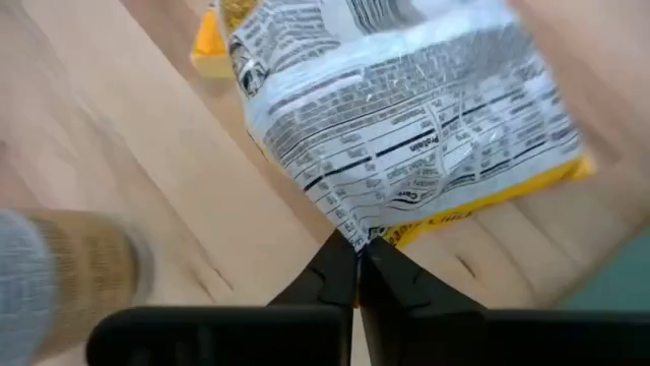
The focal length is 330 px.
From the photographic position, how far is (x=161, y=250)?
0.159 metres

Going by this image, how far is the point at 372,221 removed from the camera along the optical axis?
100 millimetres

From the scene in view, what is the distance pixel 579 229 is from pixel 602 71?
0.075 m

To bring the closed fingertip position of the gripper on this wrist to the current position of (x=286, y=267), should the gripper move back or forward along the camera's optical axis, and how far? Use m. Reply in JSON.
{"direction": "forward", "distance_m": 0.044}

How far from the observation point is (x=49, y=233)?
4.38 inches

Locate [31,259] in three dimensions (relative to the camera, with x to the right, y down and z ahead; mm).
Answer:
(-90, 23, 100)

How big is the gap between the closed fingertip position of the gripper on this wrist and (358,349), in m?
0.066

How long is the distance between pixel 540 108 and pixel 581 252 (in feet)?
0.236

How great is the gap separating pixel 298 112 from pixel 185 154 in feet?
0.325

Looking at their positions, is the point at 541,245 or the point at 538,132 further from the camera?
the point at 541,245

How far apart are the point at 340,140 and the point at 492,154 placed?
5.4 cm

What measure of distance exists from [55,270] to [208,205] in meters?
0.065

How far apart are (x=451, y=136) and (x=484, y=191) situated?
27mm

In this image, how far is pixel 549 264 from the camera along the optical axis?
0.143 m

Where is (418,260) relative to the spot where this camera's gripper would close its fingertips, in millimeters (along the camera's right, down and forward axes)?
(32, 16, 40)

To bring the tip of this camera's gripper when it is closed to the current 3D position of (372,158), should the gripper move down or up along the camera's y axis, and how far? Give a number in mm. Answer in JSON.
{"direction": "up", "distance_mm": 26}

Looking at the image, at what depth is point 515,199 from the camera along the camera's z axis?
14.8 centimetres

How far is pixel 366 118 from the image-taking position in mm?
92

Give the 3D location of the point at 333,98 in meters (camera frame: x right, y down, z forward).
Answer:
(0.002, -0.024, 0.090)

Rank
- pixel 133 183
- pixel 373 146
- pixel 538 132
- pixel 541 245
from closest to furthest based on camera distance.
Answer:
pixel 373 146
pixel 538 132
pixel 541 245
pixel 133 183

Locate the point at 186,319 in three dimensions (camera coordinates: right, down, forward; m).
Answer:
(-0.015, 0.014, 0.034)

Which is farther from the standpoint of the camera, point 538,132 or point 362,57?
point 538,132

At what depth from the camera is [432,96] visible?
3.92 inches

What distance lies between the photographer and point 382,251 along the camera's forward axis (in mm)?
84

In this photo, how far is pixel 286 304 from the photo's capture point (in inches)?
2.32

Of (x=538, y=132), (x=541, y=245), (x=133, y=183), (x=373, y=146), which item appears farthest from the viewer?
(x=133, y=183)

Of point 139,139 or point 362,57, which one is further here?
point 139,139
